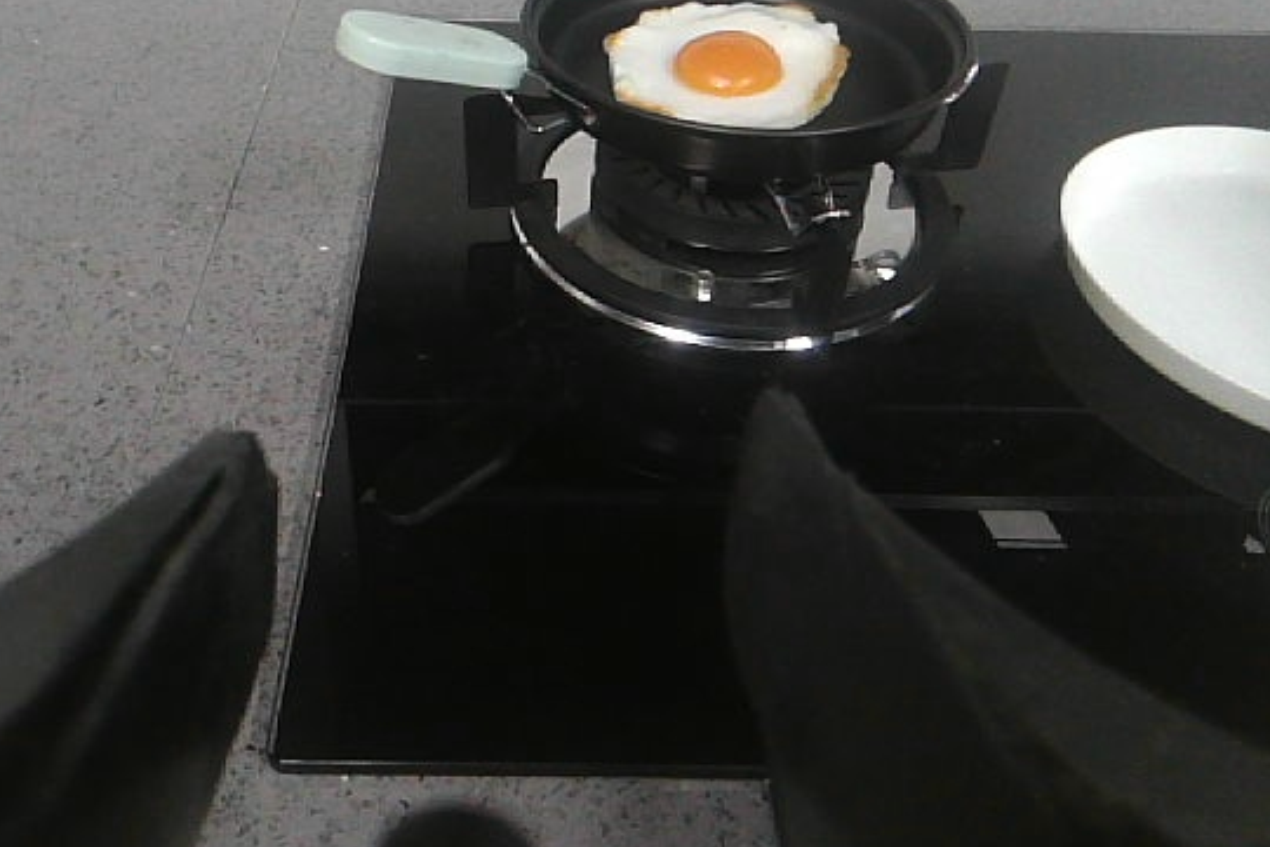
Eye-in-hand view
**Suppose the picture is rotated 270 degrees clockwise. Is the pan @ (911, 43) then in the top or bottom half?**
top

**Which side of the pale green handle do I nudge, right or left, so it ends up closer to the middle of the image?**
left

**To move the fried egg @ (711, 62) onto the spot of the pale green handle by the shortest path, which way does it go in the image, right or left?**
left

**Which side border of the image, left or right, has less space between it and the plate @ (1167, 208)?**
right

